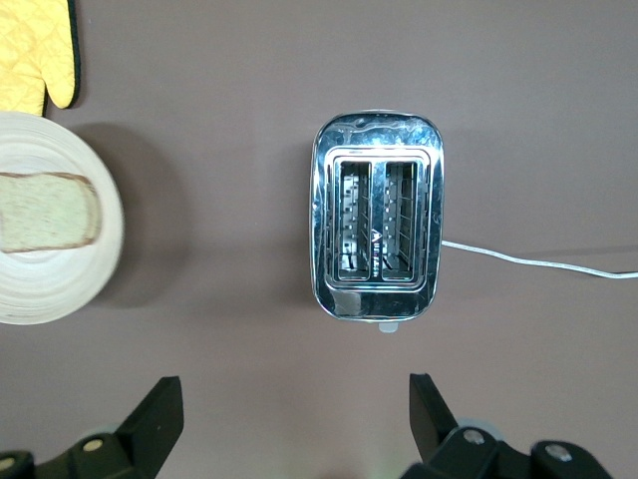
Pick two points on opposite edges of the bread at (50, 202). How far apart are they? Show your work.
Physical span ≈ 12.4 cm
Edges: (50, 173), (50, 249)
Span in pixels = 249 - 173 = 76 px
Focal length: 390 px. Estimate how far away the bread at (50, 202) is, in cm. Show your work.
Depth = focal length × physical span / span in pixels = 390 × 12.4 / 76 = 63.6 cm
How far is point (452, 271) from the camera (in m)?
0.638
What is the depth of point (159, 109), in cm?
61.4
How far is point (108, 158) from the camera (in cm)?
63.1
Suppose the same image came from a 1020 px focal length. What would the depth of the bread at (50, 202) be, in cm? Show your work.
Depth = focal length × physical span / span in pixels = 1020 × 12.4 / 76 = 166.4 cm
